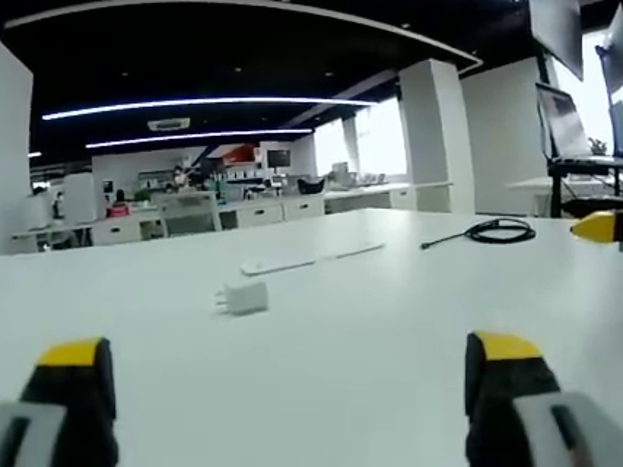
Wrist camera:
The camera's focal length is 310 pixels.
Input: Now determine: point (476,127) or point (165,432), which is farther from the camera?
Output: Point (476,127)
Input: distance from point (149,104) to point (476,127)?
Output: 5.5 meters
Input: How far are point (387,148) and point (82,123) from each other?
Output: 5.6 meters
Input: Tell me if point (518,127) is farther away than point (292,2). True or false?
Output: True
Input: Depth reading at point (387,148)?
Output: 5.5 meters
Input: So is point (149,104) further from the camera than 9.7 meters, would you say? True or false?
Output: False
